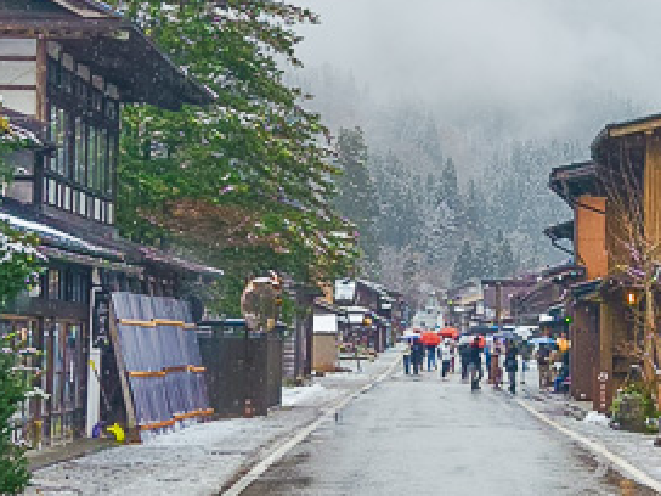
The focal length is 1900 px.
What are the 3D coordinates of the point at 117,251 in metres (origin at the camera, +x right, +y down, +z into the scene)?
(-3.62, 0.06, 32.84)

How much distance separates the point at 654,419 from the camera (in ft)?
118

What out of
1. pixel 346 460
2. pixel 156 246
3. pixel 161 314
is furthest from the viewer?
pixel 156 246

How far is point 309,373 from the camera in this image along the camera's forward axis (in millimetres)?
73063

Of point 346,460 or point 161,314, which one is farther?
point 161,314

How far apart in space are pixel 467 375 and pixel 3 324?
151 feet

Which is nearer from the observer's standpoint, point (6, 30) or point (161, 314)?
point (6, 30)

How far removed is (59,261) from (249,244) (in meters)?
16.1

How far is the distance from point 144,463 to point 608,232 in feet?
72.0

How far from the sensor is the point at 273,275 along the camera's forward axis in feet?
147

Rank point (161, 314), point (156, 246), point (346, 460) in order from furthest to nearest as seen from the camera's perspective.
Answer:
point (156, 246) → point (161, 314) → point (346, 460)

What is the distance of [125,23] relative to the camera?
3029 centimetres

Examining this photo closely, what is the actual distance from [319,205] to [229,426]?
10.7 m

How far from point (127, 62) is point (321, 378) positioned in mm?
42595

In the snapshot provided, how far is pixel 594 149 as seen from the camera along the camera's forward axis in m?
43.2

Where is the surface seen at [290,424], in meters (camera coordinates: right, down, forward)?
(-0.78, 3.48, 37.90)

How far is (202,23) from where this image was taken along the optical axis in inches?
1754

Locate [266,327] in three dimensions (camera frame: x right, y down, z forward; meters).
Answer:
(-1.46, 1.81, 44.03)

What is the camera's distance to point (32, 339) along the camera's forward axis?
2895 cm

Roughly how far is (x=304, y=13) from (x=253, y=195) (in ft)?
18.2

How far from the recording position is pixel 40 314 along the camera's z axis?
29013mm

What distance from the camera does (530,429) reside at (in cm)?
3618
